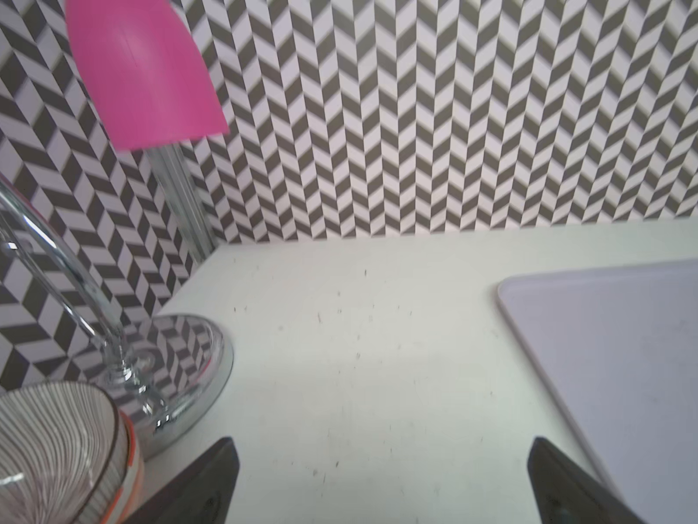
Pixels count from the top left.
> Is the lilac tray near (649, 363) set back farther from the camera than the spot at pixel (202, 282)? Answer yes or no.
no
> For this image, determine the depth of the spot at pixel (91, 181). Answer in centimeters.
roughly 36.2 cm
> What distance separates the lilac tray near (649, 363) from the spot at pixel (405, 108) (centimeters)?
roughly 38.1 cm
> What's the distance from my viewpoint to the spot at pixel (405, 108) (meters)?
roughly 0.420 m
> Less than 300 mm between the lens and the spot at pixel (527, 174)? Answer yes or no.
no
